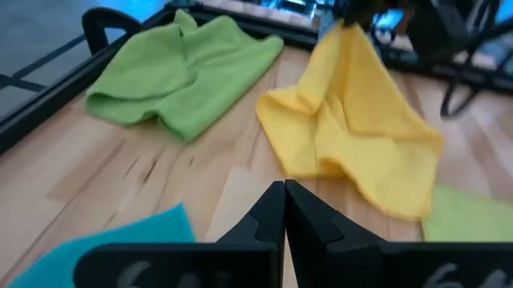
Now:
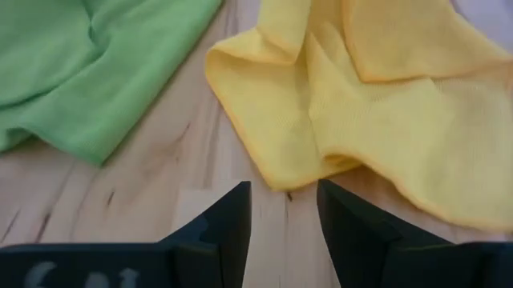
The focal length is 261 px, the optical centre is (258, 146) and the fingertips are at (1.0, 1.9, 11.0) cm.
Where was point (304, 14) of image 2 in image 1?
[324, 88]
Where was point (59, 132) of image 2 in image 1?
[173, 119]
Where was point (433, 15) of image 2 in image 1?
[395, 105]
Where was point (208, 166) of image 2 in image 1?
[249, 157]
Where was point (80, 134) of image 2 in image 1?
[182, 124]
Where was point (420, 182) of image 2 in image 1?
[371, 187]
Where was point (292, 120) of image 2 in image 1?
[304, 143]
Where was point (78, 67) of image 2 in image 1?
[179, 87]
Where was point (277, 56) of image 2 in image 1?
[304, 107]
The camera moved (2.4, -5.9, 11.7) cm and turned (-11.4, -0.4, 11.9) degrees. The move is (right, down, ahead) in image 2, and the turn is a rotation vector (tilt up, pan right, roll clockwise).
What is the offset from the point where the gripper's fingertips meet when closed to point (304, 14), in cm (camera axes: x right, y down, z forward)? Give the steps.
Same point in image 1: (324, 88)
Lens distortion: small
Corrected for the turn = (324, 88) rotated by (11.4, 0.4, -11.9) degrees = (311, 16)
Parallax in x = 311 - 304 = 7 px, too small to triangulate
Estimated depth ≈ 19.5 cm
Right of the camera = (x - centre x) · depth / focal length = (304 - 258) · 19.5 / 261 = 3.4 cm
Down from the camera = (y - centre y) · depth / focal length = (14 - 146) · 19.5 / 261 = -9.9 cm
From the fingertips = (right, down, depth) - fingertips = (3.4, -9.9, 19.5) - (1.0, 1.9, 11.0) = (2.4, -11.8, 8.5) cm
If I closed now, would that point be between the fingertips? no
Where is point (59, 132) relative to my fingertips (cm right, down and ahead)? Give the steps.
Same point in image 1: (173, 119)
Lens distortion: small
Corrected for the turn = (173, 119) rotated by (11.4, 0.4, -11.9) degrees = (163, 84)
Parallax in x = 163 - 59 = 104 px
Pixels from centre = 163 - 258 = -95 px
Depth = (focal length · move right - pixels from centre · move ahead) / parallax = (261 · 2.4 - (-95) · 11.7) / 104 = (626.4 - (-1111.5)) / 104 = 1737.9 / 104 = 16.7 cm
Right of the camera ≈ -12.9 cm
Down from the camera ≈ -0.9 cm
From the fingertips = (right, down, depth) - fingertips = (-12.9, -0.9, 16.7) - (1.0, 1.9, 11.0) = (-13.9, -2.8, 5.7) cm
If I closed now, would that point be between the fingertips? no
